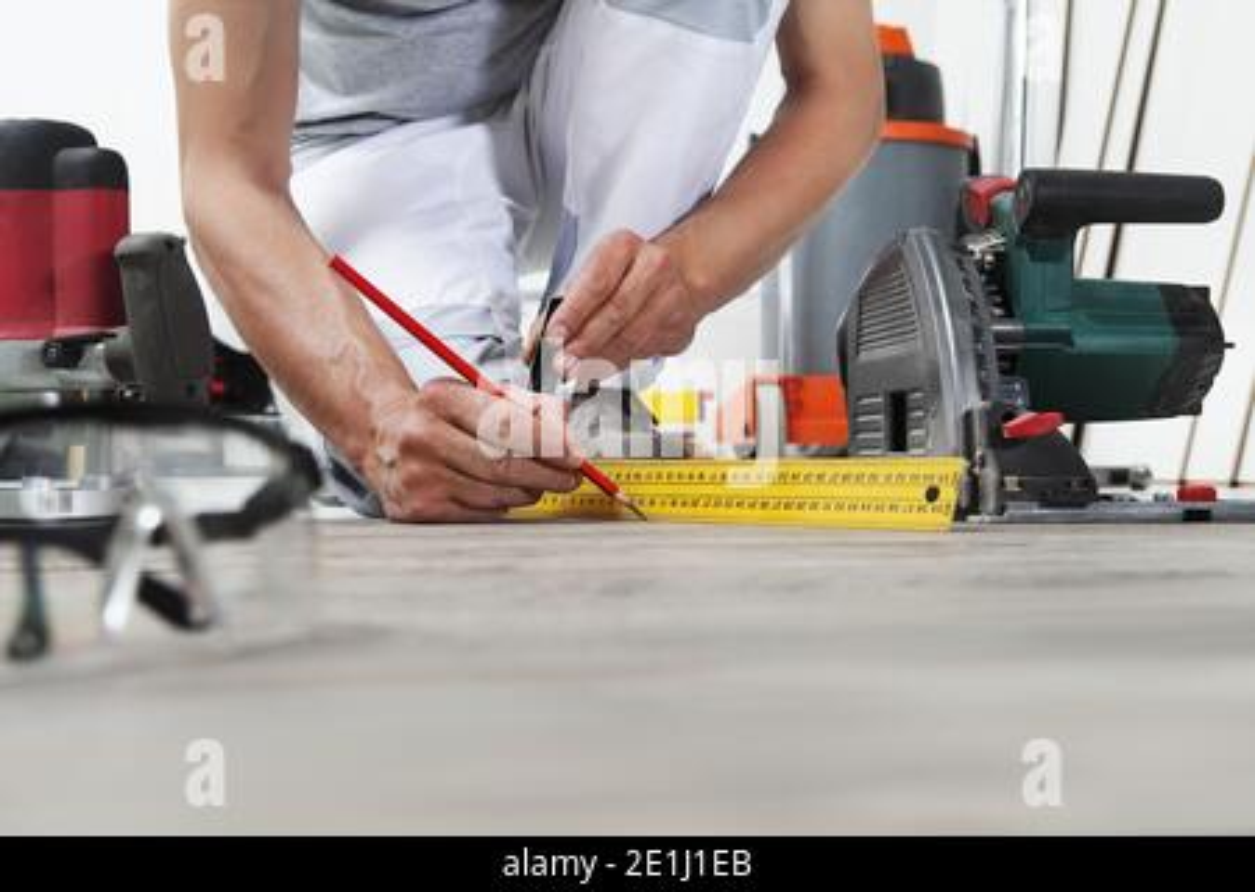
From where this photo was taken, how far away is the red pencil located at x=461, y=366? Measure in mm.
Approximately 1033 mm.

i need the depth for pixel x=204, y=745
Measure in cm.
Approximately 54.4 cm.

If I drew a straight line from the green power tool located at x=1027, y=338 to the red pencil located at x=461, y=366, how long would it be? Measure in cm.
Approximately 31.1 cm.

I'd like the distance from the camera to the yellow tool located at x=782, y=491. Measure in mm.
Approximately 1037 mm.

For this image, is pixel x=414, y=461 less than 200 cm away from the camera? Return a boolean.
True

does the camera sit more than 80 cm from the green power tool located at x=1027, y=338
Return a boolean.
True

